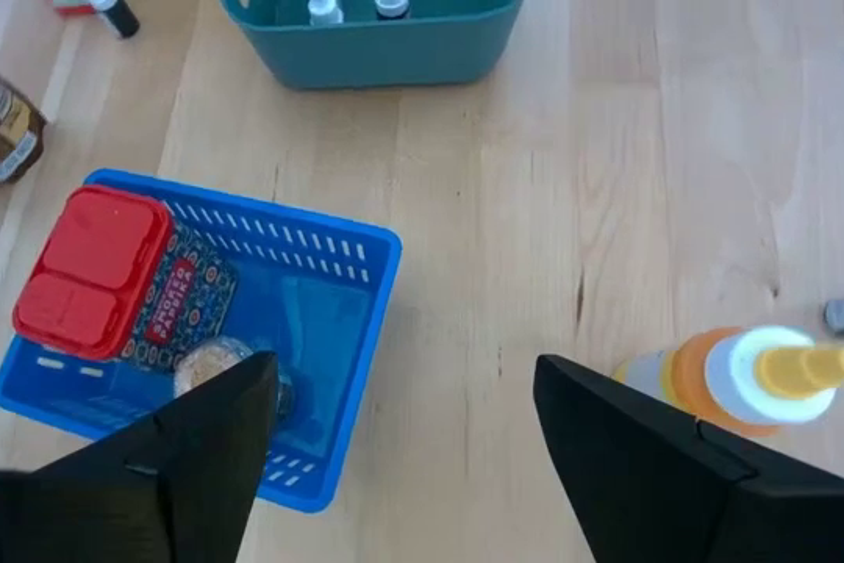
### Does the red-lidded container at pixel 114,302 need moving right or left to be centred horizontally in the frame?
right

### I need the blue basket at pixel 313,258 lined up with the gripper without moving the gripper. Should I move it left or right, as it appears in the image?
right

